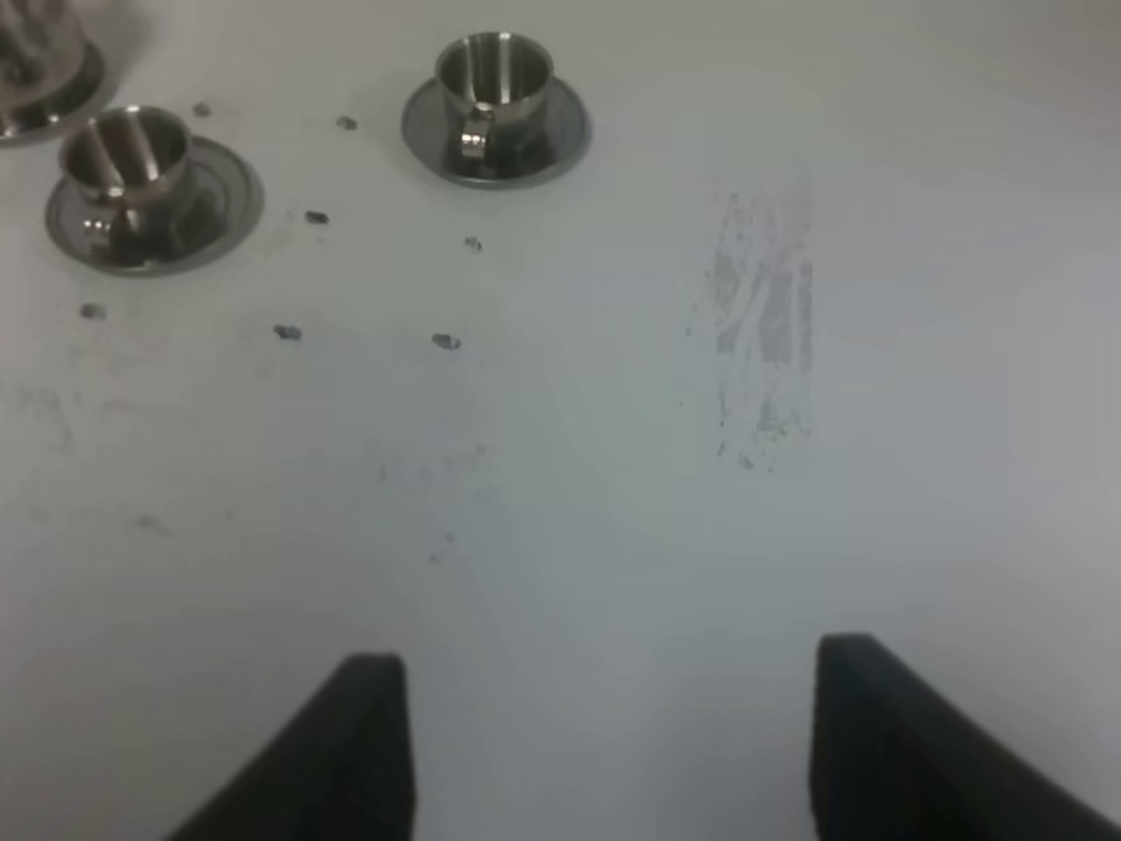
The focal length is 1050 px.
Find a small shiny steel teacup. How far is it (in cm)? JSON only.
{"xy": [493, 74], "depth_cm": 57.2}
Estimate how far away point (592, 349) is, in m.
0.492
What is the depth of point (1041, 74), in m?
0.622
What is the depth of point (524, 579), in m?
0.418
